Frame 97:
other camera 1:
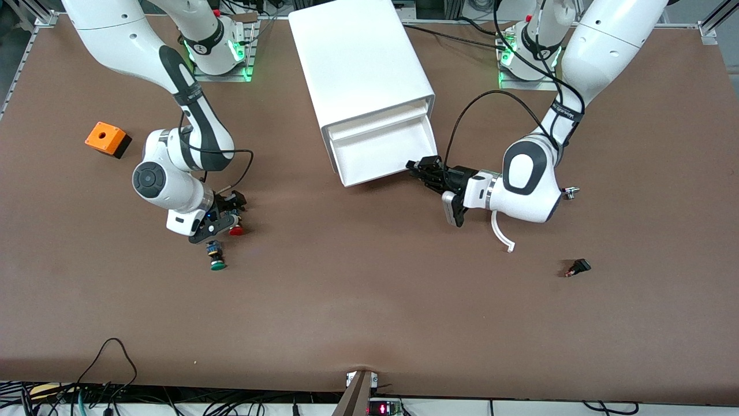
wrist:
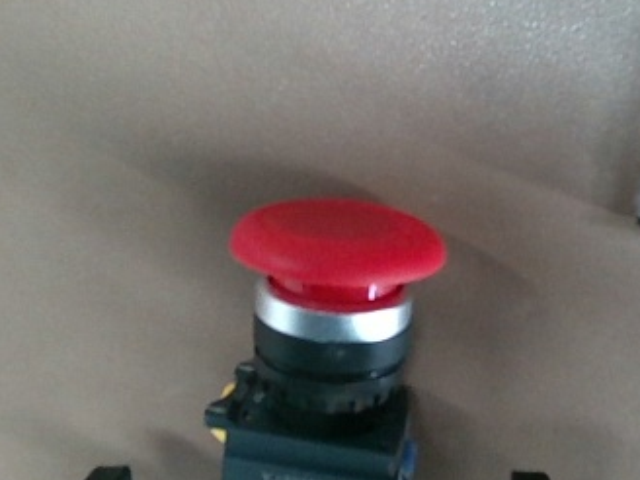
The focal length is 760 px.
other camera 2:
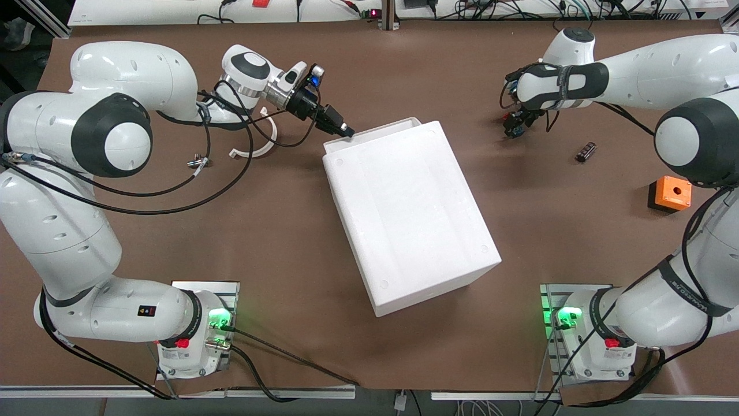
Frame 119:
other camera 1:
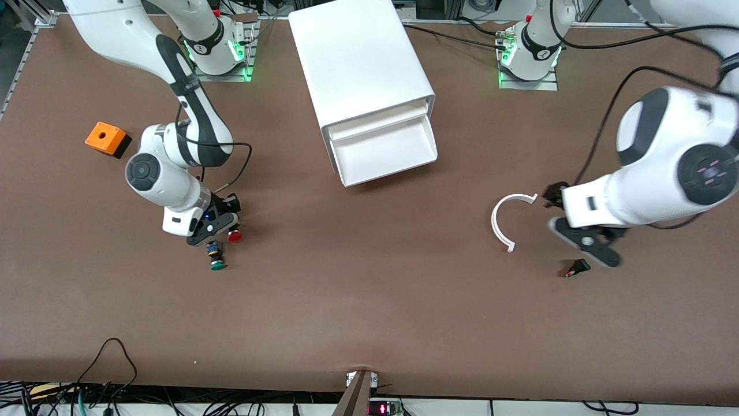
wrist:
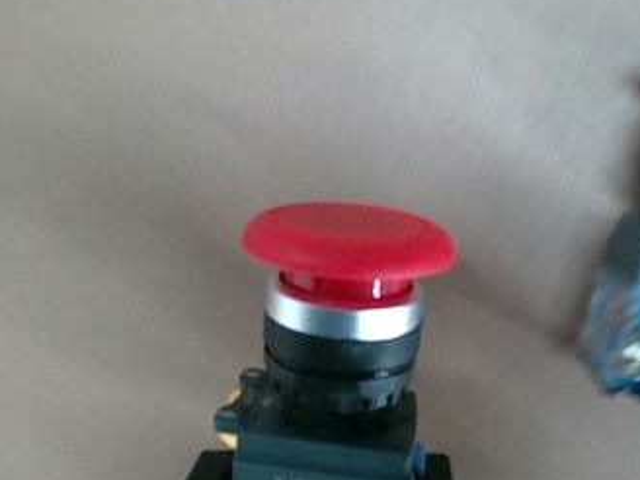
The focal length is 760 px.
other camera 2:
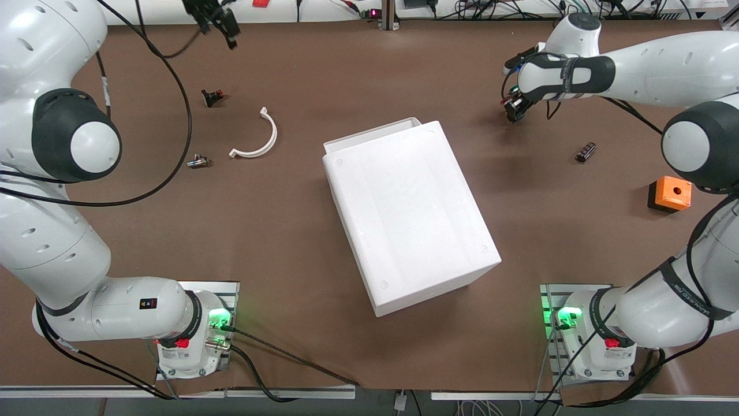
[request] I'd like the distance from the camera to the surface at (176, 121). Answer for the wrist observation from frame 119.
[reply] approx. 8.2 inches
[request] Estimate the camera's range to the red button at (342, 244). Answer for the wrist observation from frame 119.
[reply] approx. 5.2 inches
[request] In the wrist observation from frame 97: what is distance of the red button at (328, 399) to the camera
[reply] approx. 5.3 inches
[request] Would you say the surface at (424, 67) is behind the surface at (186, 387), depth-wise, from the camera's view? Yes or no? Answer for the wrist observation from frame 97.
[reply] no
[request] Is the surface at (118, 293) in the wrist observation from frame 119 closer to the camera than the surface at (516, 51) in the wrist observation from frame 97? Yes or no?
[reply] no
